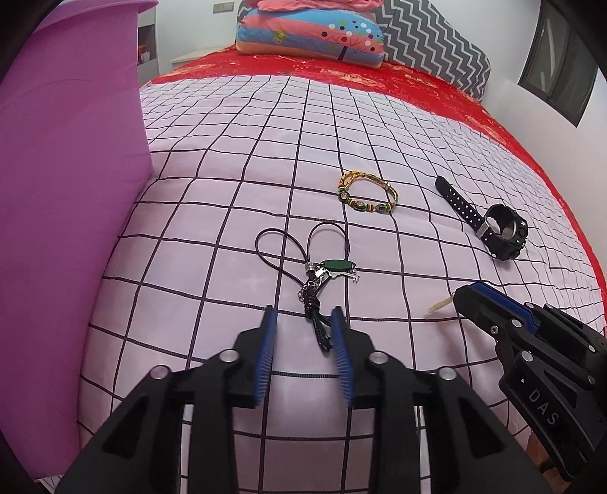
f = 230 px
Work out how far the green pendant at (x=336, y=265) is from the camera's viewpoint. Roughly 16.6 centimeters.
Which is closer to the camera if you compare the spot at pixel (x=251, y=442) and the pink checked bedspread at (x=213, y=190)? That's the spot at pixel (x=251, y=442).
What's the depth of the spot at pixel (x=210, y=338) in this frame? Roughly 12.3 centimeters from the viewpoint.
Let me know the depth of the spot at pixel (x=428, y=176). Depth: 25.9 centimeters.
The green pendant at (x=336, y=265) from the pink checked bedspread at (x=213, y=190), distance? It comes to 12.3 centimeters.
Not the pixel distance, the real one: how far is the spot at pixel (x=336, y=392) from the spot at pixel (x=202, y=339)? They're about 8.5 centimeters apart.
